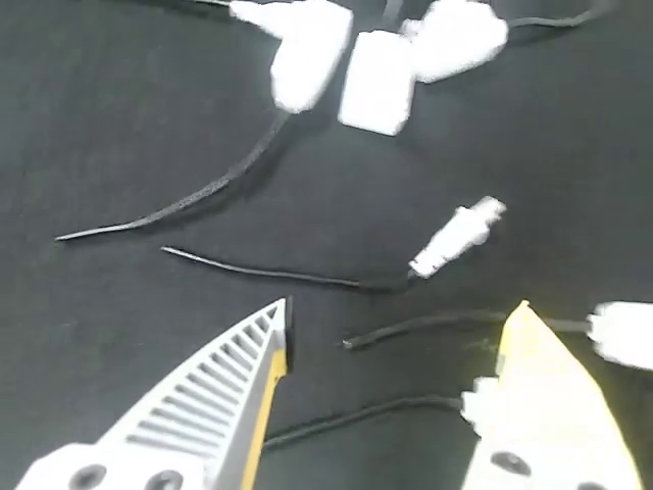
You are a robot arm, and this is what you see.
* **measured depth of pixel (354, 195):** 9.7in
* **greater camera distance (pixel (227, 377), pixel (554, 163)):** pixel (554, 163)
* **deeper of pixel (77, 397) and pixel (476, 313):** pixel (476, 313)
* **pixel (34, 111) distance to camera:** 9.1in
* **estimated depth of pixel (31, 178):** 8.9in
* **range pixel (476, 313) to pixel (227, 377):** 7.1in
